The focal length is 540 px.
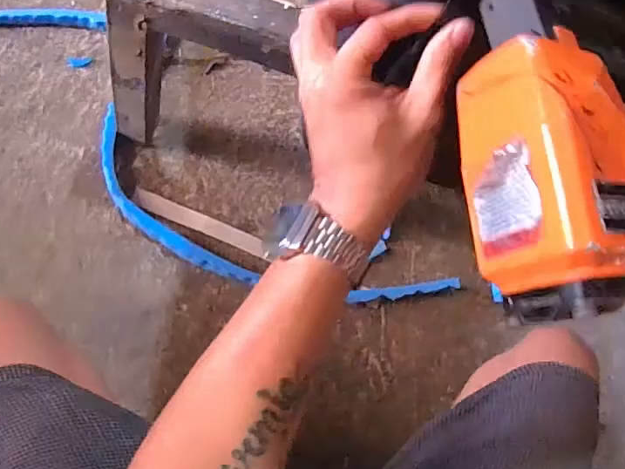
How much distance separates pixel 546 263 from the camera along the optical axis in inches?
6.51

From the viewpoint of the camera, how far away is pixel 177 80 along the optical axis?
83.9 cm

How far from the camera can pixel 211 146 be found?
815mm

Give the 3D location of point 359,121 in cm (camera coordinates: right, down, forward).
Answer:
(2.2, -5.5, 25.7)

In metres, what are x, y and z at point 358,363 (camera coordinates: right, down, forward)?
(0.067, 0.191, 0.777)

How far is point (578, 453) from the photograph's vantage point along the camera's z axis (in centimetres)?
44.3

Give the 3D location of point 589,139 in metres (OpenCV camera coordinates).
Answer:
(0.092, -0.036, 0.163)

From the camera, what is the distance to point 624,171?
165 millimetres

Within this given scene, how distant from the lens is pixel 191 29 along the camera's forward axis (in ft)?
1.62

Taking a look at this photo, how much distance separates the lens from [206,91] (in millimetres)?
843

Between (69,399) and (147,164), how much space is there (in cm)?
47.2

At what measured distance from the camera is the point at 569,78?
16.9 cm

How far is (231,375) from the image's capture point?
0.861 ft
